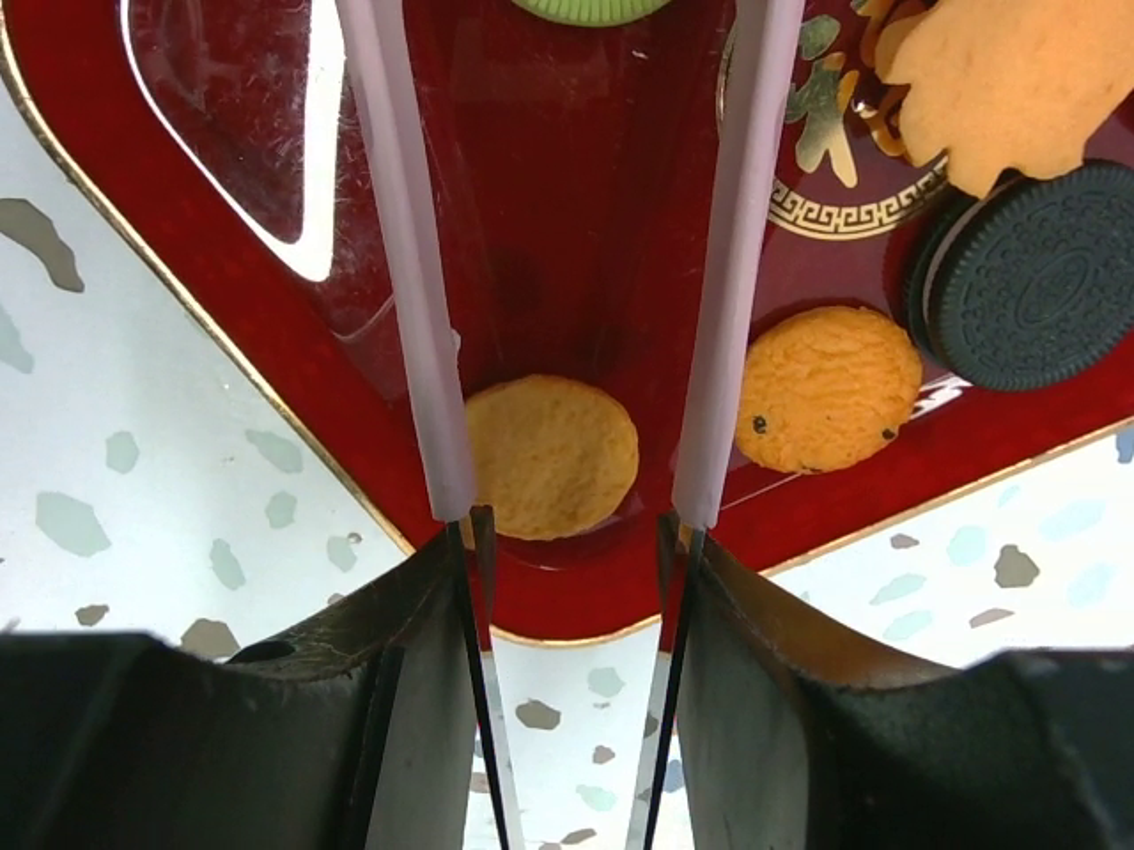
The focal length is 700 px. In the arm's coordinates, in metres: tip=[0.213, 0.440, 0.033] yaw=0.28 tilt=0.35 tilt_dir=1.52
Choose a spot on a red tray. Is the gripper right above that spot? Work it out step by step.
Red tray: pixel (199, 115)
Going straight down, the gripper lands at: (570, 495)
Offset right in the picture ≈ -0.063 m
Offset up in the picture ≈ 0.079 m
Picture right, in the arm's axes = (cos(yaw), sin(yaw)) = (cos(0.28), sin(0.28)) = (0.961, 0.276)
Picture up, in the arm's axes = (-sin(yaw), cos(yaw)) = (-0.276, 0.961)
Move = offset right · picture right + offset up · picture up = -0.063 · (0.961, 0.276) + 0.079 · (-0.276, 0.961) = (-0.082, 0.059) m
Target = tip + move = (0.213, 0.440) + (-0.082, 0.059) = (0.131, 0.499) m
Distance to move = √((-0.082)² + 0.059²) = 0.101 m
Lined up (within 0.02 m)? 0.101 ≥ 0.02, so no
